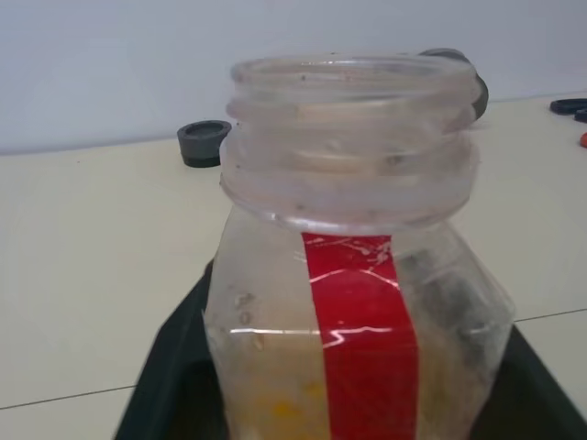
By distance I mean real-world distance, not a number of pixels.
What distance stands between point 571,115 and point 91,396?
61.5cm

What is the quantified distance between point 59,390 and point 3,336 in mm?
69

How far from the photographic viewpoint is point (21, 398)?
0.615 ft

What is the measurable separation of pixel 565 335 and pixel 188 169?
0.373 m

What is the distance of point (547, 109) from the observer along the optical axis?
51.3cm

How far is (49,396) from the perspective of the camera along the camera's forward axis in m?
0.187

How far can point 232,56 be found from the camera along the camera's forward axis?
0.465 m

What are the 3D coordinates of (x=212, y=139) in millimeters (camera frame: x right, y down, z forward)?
(-94, -95, 410)

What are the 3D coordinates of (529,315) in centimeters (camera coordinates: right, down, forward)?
(13.7, 5.4, 21.0)

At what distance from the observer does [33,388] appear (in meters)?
0.192

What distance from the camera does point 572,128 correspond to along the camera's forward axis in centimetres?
44.9

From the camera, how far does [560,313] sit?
211mm

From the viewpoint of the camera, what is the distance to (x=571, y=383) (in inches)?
6.90

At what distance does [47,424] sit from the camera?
0.571 ft

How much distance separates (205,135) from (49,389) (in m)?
0.297

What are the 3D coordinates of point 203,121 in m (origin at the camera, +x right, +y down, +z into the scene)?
(-0.116, -0.129, 0.456)
